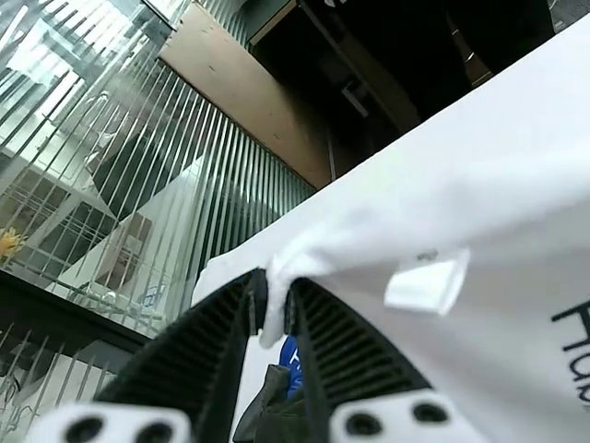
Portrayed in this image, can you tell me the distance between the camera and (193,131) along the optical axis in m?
1.269

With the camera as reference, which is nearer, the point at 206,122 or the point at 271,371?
the point at 271,371

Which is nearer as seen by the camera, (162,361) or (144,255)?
(162,361)

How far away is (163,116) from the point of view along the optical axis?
1.212 m

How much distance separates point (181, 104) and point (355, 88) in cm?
104.2

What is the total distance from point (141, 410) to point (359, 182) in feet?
1.845

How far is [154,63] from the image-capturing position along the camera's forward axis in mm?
1319

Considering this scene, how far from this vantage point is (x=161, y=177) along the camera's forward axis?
3.531 ft

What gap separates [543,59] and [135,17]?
131.0 centimetres

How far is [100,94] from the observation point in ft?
3.534

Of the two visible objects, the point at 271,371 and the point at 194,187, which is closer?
the point at 271,371

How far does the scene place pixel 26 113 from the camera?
34.62 inches

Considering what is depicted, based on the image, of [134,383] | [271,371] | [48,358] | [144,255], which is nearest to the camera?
[134,383]

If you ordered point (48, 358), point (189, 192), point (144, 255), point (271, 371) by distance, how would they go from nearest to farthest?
1. point (271, 371)
2. point (48, 358)
3. point (144, 255)
4. point (189, 192)

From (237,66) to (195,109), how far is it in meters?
0.341

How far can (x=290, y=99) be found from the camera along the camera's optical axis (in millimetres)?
1758

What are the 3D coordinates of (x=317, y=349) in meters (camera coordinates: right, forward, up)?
(0.005, 0.098, -0.030)

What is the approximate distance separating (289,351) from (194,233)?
613mm

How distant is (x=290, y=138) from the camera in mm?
1560

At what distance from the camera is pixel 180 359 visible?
0.300ft

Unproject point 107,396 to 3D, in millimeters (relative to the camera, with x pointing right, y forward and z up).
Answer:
(-36, 80, -33)

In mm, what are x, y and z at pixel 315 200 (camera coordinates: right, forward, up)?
(34, 668, 34)
